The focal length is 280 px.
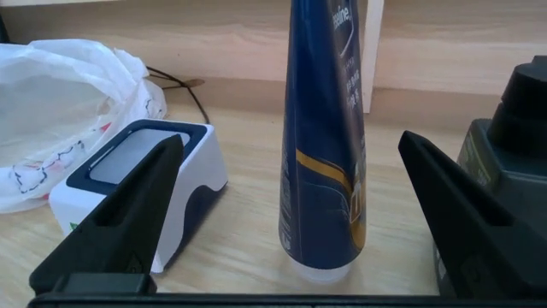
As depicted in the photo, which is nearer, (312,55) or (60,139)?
(312,55)

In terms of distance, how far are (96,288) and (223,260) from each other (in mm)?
172

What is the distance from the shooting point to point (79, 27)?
65.1 cm

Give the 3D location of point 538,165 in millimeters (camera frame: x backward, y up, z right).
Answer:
(-115, -4, 112)

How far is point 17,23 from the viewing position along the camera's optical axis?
0.714 m

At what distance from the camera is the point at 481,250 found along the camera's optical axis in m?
0.071

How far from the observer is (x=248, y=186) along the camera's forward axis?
0.292m

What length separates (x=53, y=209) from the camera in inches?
8.35

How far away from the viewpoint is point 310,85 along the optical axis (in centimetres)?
10.2

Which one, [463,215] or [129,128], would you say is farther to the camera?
[129,128]

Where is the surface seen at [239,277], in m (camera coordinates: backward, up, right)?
(-0.209, -0.091, -0.023)

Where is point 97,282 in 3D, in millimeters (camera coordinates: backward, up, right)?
(-60, -27, -37)

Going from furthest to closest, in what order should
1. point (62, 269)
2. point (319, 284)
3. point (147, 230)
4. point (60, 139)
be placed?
point (60, 139)
point (319, 284)
point (147, 230)
point (62, 269)

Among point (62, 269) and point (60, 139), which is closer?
point (62, 269)

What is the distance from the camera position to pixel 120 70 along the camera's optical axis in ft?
1.390

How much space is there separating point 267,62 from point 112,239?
49.7 cm

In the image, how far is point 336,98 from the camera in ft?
0.344

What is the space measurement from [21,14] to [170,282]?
2.791ft

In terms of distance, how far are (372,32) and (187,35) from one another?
1.247 ft

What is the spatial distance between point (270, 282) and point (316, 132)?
138 mm

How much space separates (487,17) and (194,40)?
0.488m

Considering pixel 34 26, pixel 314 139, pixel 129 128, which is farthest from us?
pixel 34 26

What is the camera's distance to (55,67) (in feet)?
1.378
